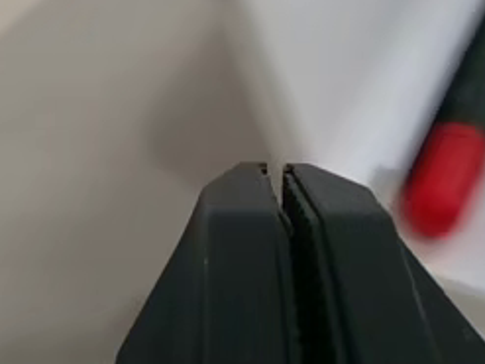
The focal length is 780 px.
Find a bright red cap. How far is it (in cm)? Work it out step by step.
Position in the image: (440, 187)
Edge pixels: (417, 165), (472, 192)
Size in the image = √((472 - 417)² + (192 - 165)²) = 61 px
Real size ≈ 1.6 cm
Depth = focal length × real size / size in the image = 780 × 1.6 / 61 = 20.5 cm
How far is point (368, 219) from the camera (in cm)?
7.5
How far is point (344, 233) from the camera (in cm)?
7.3
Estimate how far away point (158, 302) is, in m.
0.07
